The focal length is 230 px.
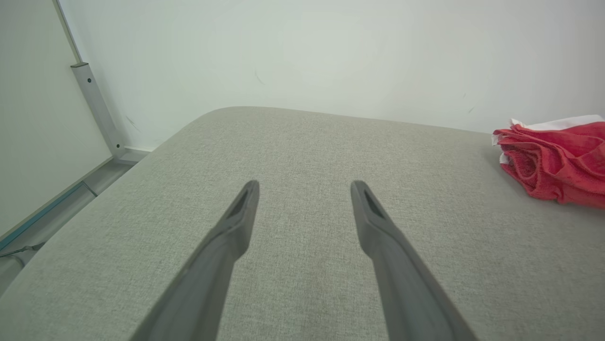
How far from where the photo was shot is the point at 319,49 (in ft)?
1.811

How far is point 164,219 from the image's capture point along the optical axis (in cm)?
22.7

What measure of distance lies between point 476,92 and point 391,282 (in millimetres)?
675

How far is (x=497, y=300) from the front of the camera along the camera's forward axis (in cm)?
17.3

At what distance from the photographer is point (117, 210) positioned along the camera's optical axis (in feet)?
0.787

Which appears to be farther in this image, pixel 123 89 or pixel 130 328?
pixel 123 89

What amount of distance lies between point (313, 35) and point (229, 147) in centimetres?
36.8

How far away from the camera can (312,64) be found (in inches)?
22.52

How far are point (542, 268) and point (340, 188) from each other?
19.4cm

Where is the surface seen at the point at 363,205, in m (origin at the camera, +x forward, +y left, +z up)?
(0.086, -0.023, -0.015)

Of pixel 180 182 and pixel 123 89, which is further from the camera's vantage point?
pixel 123 89

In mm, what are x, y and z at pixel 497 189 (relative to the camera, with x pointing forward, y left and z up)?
(270, -234, -30)

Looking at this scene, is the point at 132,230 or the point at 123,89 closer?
the point at 132,230

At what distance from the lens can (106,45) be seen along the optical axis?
611mm

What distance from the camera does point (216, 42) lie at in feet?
1.887

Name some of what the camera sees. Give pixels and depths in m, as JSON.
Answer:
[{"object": "garment", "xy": [553, 161], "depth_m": 0.242}]

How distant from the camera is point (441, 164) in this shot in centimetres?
30.9

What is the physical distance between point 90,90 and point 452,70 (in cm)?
95.2
